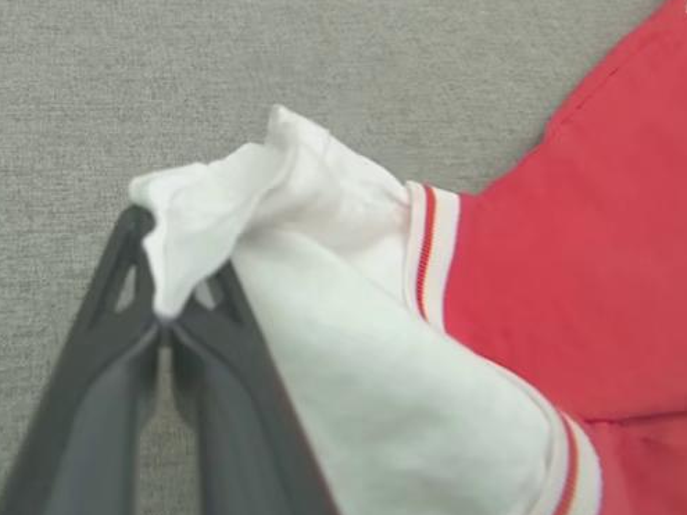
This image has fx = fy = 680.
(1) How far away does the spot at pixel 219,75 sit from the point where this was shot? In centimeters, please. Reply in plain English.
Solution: 22.8 cm.
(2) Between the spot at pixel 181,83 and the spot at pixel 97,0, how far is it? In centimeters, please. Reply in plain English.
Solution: Best guess: 5.2 cm.
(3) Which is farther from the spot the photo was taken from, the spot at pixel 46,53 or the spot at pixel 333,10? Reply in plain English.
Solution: The spot at pixel 333,10 is farther.
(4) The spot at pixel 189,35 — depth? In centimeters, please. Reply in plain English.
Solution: Roughly 23.5 cm.
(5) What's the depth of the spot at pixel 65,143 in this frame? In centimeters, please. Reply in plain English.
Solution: Approximately 19.0 cm.
